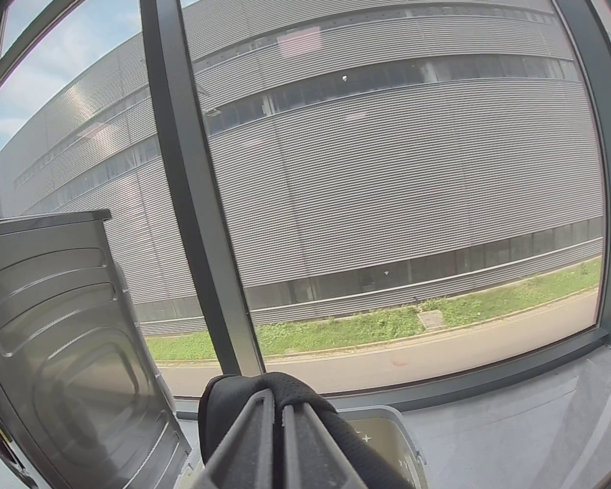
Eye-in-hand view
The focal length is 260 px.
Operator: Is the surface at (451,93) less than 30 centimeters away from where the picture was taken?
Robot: No
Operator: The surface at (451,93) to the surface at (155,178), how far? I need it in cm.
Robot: 95.6 centimeters
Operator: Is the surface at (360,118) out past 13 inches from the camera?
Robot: Yes
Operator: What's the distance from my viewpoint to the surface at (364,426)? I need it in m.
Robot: 0.402 meters
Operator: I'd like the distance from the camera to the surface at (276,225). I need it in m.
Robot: 0.756 meters
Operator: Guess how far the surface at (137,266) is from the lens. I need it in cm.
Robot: 81.7 centimeters
